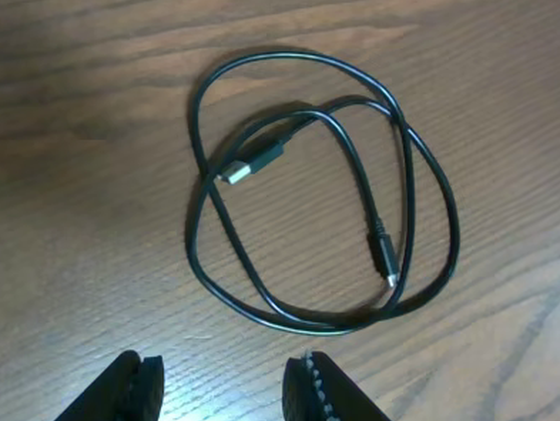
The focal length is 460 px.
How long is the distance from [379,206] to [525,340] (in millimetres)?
124

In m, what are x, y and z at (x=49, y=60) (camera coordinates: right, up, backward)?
(-0.109, 0.071, -0.207)

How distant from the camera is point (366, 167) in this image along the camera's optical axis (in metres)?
0.266

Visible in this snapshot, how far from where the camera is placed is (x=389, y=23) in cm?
28.4

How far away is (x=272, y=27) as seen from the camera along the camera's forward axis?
10.02 inches

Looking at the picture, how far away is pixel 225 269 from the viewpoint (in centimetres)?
22.8

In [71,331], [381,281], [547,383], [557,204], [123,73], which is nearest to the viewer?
[71,331]

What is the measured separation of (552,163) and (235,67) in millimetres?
216

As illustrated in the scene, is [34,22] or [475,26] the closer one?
[34,22]

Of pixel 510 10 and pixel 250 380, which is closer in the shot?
pixel 250 380

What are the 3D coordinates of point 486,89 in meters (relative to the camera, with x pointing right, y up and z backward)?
(0.128, 0.076, -0.306)

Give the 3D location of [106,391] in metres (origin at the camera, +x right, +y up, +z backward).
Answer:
(-0.028, -0.029, -0.070)

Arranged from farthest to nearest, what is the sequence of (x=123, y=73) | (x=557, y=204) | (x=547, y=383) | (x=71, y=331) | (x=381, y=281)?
(x=557, y=204), (x=547, y=383), (x=381, y=281), (x=123, y=73), (x=71, y=331)

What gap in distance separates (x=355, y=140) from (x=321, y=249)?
0.212ft

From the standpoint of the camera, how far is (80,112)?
0.210m

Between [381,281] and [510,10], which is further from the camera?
[510,10]

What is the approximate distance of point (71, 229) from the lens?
0.664 ft

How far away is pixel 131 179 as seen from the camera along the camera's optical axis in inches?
8.49

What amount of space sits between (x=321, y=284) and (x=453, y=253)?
0.085 metres

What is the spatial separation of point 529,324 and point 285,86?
0.204 m

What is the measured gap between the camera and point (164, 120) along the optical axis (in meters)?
0.225

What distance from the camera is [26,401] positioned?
187 millimetres

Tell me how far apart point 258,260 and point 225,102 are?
0.083 m
